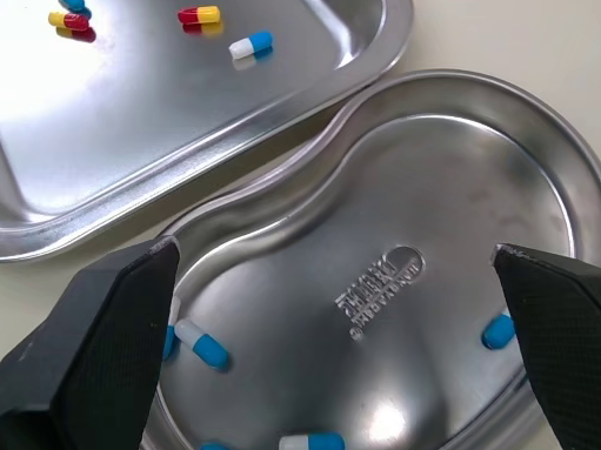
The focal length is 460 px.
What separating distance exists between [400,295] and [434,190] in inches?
1.75

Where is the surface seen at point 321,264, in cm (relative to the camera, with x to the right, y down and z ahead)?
(0.7, 1.5, 16.7)

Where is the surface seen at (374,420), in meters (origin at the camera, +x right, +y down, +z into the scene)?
(0.023, 0.062, 0.144)

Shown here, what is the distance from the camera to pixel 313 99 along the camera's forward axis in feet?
0.572

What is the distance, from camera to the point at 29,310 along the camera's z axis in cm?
16.4

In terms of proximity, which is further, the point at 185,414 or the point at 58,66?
the point at 58,66

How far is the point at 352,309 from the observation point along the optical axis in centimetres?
16.0

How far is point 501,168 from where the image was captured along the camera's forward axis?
17.8 centimetres

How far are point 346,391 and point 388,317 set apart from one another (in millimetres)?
29

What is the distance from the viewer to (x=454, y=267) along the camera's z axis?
165 millimetres

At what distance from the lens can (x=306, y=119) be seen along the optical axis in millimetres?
173

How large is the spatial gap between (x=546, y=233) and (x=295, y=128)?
0.102 meters

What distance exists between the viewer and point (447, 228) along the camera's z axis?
0.563 feet

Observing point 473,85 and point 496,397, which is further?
point 473,85

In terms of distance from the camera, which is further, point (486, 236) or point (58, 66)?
point (58, 66)

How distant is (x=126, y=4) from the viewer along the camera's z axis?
0.230m

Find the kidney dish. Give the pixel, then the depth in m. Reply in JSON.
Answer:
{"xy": [586, 174], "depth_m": 0.164}

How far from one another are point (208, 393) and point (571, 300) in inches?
4.51
